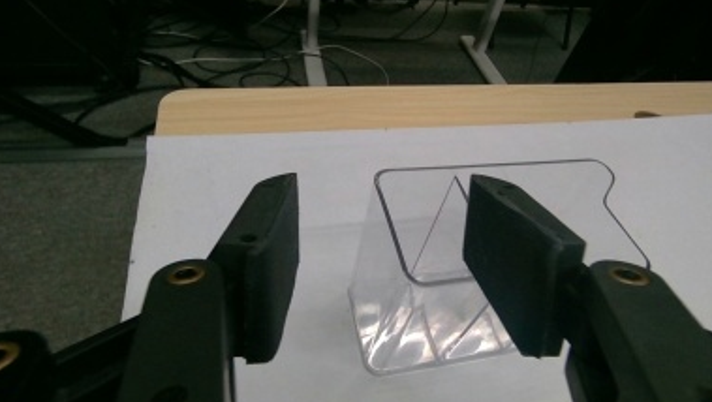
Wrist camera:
If I'm looking through this camera, how far away is the spot at (207, 64), in feet?
Answer: Its depth is about 5 ft.
So how far away from us is the spot at (134, 76) in this picture, in feet?
Answer: Roughly 5 ft.
Estimate depth: the spot at (183, 8). Give it in feet.
Answer: Approximately 6 ft.
What's the range from the camera to the spot at (333, 183), in feet?
Answer: Around 1 ft.
how far is it the spot at (207, 64) to the spot at (85, 393)
Give it in feet.
Answer: 6 ft
Measured from the camera, is the spot at (85, 393) farther than the spot at (545, 53)?
Answer: no
What is the distance between the camera and the spot at (21, 100), in feet?
Answer: Roughly 4 ft from the viewpoint.
Let me check the distance from the spot at (333, 183) to the spot at (134, 76). Give it in feet.
Answer: The distance is about 5 ft.
